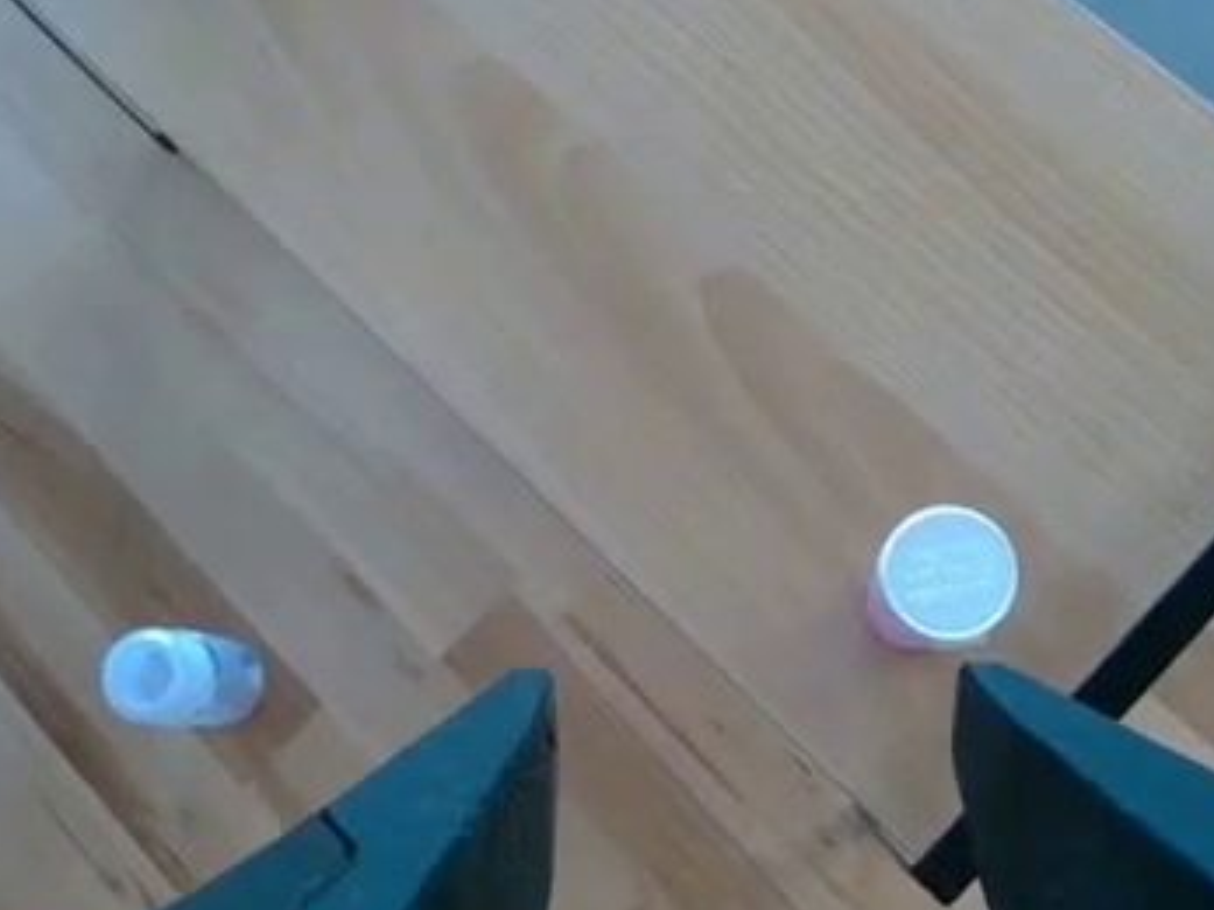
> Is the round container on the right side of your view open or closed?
Closed
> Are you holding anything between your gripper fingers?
No, there is nothing held between my gripper fingers.
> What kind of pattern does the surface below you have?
It has a wood grain pattern with lighter and darker brown patches.
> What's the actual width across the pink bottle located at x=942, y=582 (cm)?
2.9 centimeters
